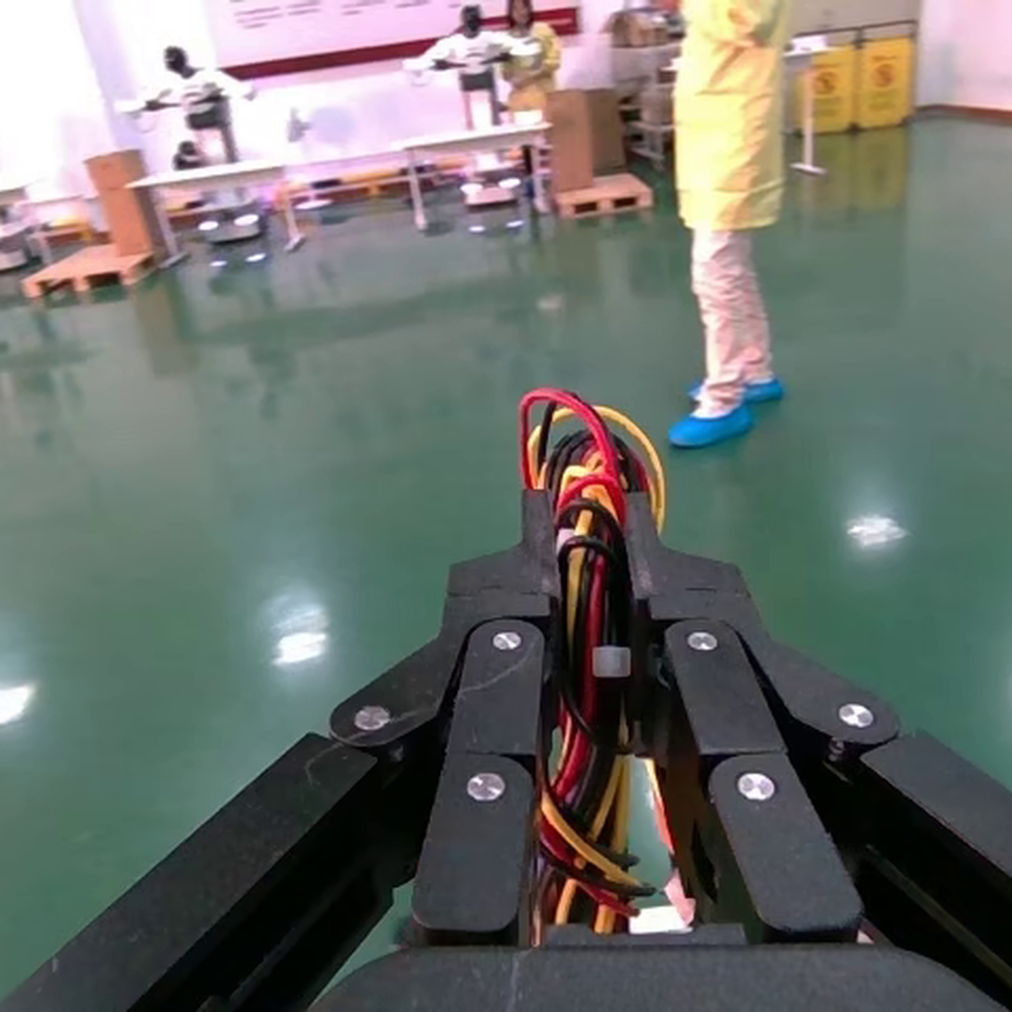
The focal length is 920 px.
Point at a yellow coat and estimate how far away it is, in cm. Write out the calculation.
Pixel: (730, 100)
Edges: (674, 113), (782, 116)
Apparent span = √((782 − 674)² + (116 − 113)²) = 108 px
Physical span ≈ 31.9 cm
Distance = focal length × physical span ÷ apparent span = 920 × 31.9 ÷ 108 = 271.7 cm
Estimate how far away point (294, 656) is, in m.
2.207
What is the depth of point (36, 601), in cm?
257.4
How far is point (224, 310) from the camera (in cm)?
546.7
